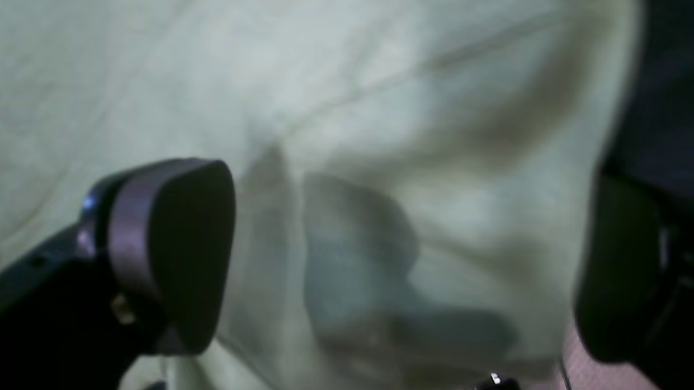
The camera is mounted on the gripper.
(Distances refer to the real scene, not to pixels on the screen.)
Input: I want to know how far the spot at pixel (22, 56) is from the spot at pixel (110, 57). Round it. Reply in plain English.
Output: The distance separating the spot at pixel (22, 56) and the spot at pixel (110, 57) is roughly 6 cm.
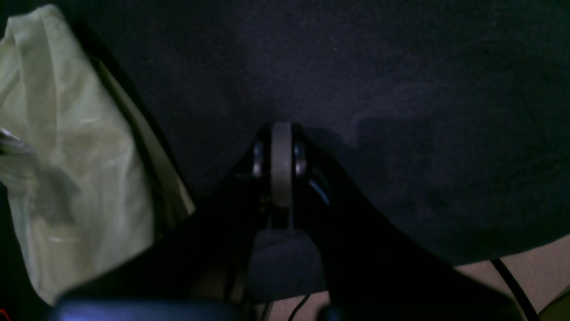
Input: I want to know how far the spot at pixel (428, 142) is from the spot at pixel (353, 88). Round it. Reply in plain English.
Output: The distance separating the spot at pixel (428, 142) and the spot at pixel (353, 88) is roughly 6 cm.
